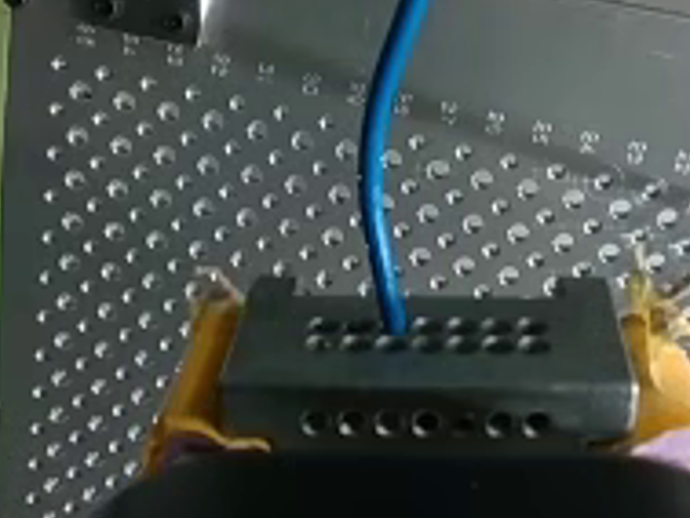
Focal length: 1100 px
1. Do you think the surface at [585, 158] or the surface at [122, 297] is closer to the camera?
the surface at [585, 158]
2. Determine the distance from the surface at [180, 114] to the surface at [122, 297]. A rough figure will do.
10 centimetres
3. What's the spatial distance between the surface at [534, 23] and the surface at [491, 16]? A rough figure will do.
2 centimetres
4. How far would I have to move to get from the surface at [450, 100] to the surface at [585, 242] in a straight line? A rough figure will do.
9 centimetres
5. For this image, determine the depth of the surface at [585, 242]. A rough figure will do.
49 centimetres
